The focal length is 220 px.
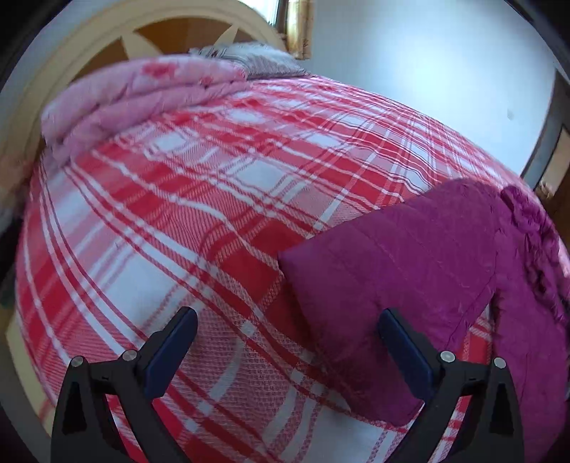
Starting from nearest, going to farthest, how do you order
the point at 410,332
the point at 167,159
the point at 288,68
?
1. the point at 410,332
2. the point at 167,159
3. the point at 288,68

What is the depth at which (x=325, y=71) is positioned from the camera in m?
1.588

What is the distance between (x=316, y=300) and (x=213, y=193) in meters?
0.127

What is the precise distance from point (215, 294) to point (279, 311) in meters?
0.038

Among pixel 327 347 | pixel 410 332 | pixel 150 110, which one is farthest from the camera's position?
pixel 150 110

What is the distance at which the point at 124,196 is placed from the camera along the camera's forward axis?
0.532 ft

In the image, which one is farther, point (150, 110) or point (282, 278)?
point (150, 110)

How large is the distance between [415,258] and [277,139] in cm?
22.7

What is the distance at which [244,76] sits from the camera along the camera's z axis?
47.4 cm

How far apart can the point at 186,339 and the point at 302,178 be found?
0.178 m

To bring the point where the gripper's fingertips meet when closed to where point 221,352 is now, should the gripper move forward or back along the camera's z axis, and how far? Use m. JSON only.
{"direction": "back", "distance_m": 0.030}

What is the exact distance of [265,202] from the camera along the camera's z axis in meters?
0.181

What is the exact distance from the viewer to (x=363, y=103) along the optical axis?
0.597 meters

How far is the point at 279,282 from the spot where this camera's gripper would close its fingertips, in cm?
1.3

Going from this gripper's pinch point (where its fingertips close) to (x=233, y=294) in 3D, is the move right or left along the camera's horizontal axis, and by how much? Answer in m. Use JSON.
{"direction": "left", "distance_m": 0.031}

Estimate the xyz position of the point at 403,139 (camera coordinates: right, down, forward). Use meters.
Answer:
(0.249, -0.226, 0.386)

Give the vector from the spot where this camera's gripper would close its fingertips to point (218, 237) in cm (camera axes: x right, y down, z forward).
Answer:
(-4.7, -3.9, 1.6)

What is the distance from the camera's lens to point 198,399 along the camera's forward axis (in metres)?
0.083

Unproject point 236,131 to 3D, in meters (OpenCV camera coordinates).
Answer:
(-0.074, -0.162, 0.279)

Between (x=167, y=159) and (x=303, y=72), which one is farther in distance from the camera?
(x=303, y=72)

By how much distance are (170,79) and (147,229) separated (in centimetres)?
38.4

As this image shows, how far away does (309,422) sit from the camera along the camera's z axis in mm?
83

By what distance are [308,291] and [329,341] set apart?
0.029m

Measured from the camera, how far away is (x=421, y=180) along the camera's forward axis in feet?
0.883

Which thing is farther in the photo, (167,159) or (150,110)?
(150,110)

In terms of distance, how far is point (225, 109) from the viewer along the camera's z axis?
350 mm

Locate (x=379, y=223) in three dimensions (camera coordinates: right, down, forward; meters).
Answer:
(0.072, -0.016, 0.161)
